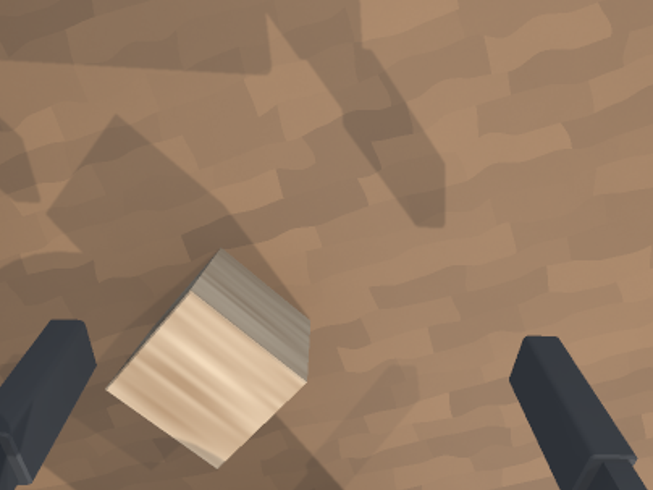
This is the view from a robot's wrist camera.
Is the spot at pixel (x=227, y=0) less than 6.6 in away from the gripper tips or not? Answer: yes
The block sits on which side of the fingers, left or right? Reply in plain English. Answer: Left!
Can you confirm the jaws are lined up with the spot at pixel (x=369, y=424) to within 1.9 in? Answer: no
